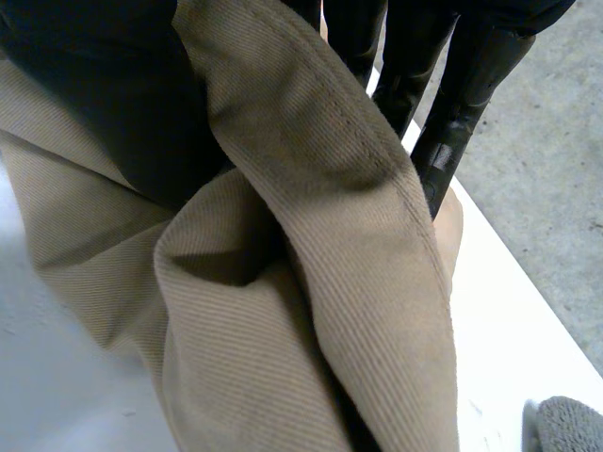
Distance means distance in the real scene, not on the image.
**How far is point (541,132) to point (536,81)?**
Roughly 6.9cm in a straight line.

**Looking at this photo, would you say point (536,81) is nearer to the camera than point (574,369)?**
No

**Camera-to-point (541,318) range?**
The depth is 45.2cm.

**Depth of point (484,216) from the viewer?**
56.1cm from the camera.

**Please determine how far apart point (484,216) and point (541,318) are.**
Around 16.9cm, point to point.

**From the camera, how far is point (476,202)?**
Close to 56.6cm.

**Quick one: depth of point (541,132)?**
50.5cm.

**Tell me how far into the scene point (579,137) sits, measured from the camera.**
I'd say 48.2cm.

